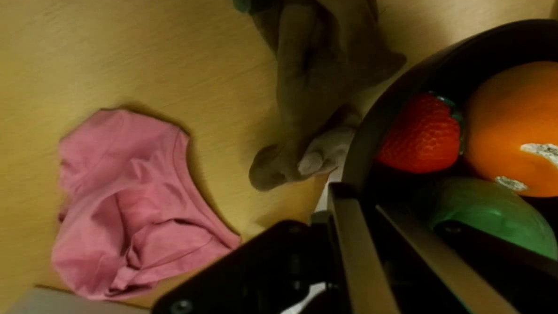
Behind the spot at pixel (550, 123), at a greater camera distance, sits the spot at pixel (17, 278), by 0.401 meters.
In this image, the depth of the dimpled red strawberry located at (422, 138) is roughly 0.162 meters.
Along the camera's viewing axis, the spot at pixel (361, 272) is 0.088 meters out.
The estimated depth of the spot at pixel (47, 11) from the camera is 0.336 meters.
